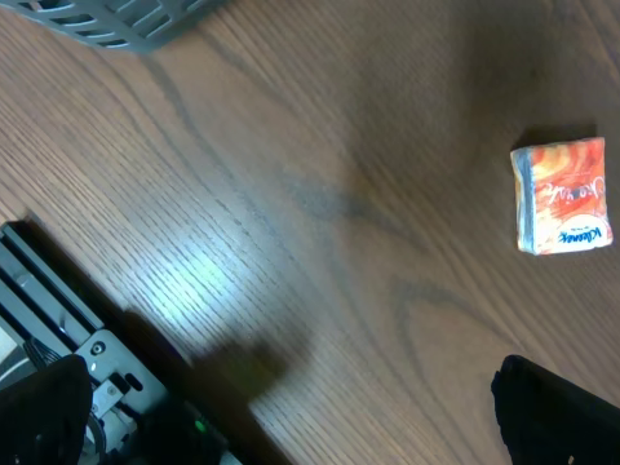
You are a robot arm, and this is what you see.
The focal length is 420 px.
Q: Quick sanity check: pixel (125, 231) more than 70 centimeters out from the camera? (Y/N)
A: N
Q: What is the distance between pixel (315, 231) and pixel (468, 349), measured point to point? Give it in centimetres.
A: 14.5 centimeters
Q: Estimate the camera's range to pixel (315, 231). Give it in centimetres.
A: 31.4 centimeters
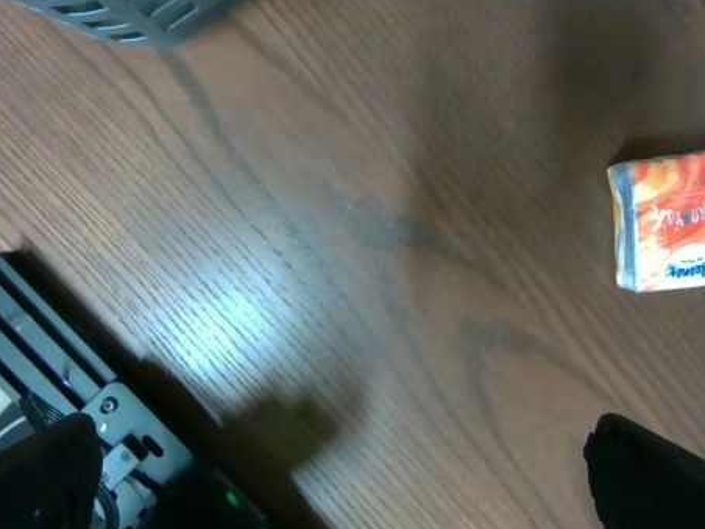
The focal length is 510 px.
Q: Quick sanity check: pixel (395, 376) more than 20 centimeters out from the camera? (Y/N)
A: Y
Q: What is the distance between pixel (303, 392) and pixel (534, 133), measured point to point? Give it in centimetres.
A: 21.2 centimeters
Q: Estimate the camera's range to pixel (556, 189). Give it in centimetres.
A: 30.7 centimeters
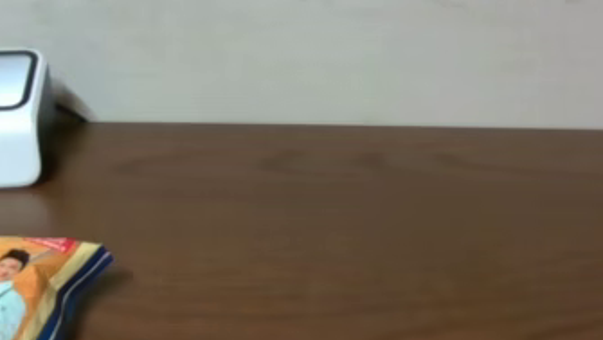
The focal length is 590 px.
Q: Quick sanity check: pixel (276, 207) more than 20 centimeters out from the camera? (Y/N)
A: Y
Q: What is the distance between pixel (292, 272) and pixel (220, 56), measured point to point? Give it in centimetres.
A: 26.9 centimeters
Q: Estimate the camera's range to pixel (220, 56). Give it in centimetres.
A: 58.1 centimeters
